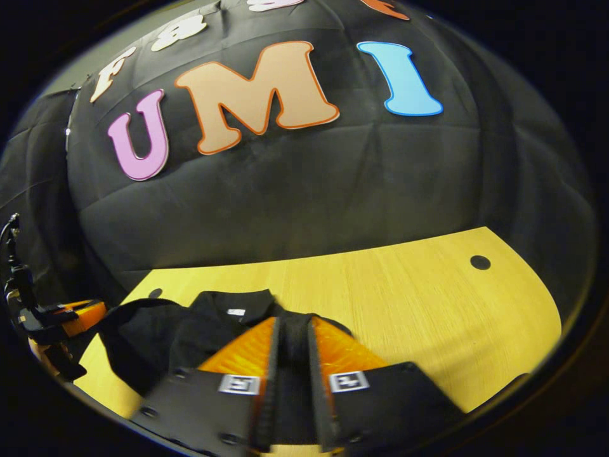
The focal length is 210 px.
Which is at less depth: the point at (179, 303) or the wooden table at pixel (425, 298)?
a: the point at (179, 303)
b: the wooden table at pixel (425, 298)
b: the wooden table at pixel (425, 298)
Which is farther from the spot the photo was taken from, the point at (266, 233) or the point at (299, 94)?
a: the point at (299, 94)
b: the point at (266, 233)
b: the point at (266, 233)
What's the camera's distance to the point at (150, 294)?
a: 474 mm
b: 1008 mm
a: 474 mm
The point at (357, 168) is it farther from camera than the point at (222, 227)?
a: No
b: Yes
a: No
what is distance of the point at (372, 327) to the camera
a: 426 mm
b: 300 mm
b: 300 mm
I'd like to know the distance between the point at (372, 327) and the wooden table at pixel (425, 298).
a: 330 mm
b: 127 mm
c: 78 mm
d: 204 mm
b: 127 mm
